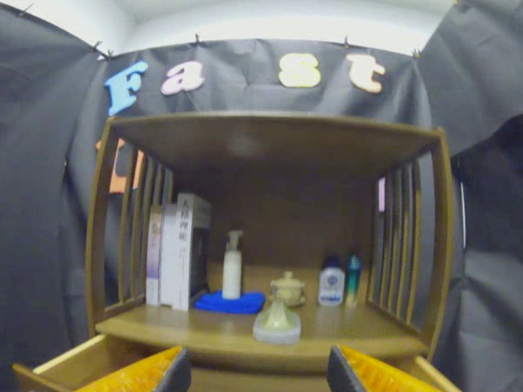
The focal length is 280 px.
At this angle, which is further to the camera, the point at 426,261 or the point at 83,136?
the point at 83,136

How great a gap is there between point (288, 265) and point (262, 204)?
19.2cm

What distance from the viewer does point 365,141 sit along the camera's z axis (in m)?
0.462

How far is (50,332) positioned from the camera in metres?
0.794

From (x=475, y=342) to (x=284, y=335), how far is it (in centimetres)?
80.3

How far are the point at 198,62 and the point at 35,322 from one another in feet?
5.182

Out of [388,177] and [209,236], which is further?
[209,236]

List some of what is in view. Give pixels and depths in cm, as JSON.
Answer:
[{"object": "small white bottle", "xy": [331, 283], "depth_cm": 63.5}, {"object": "small lidded pot", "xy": [290, 289], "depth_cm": 59.7}, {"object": "blue cloth", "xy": [241, 305], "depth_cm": 53.8}, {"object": "white pump bottle", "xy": [232, 265], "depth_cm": 65.3}, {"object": "wooden cabinet", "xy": [441, 227], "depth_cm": 35.8}]

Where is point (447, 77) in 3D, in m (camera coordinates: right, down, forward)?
(0.774, -0.634, 0.891)

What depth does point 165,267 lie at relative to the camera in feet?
1.798

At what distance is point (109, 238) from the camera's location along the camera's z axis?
1045mm

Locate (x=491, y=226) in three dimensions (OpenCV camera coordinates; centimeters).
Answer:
(81.7, 7.7, 73.9)

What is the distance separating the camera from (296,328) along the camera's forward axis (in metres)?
0.380

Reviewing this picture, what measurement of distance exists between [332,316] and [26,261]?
1107mm

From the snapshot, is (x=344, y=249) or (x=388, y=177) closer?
(x=388, y=177)

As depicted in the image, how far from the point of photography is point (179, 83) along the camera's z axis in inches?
49.61

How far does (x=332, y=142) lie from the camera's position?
0.485 metres

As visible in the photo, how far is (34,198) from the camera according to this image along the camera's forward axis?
0.862 meters
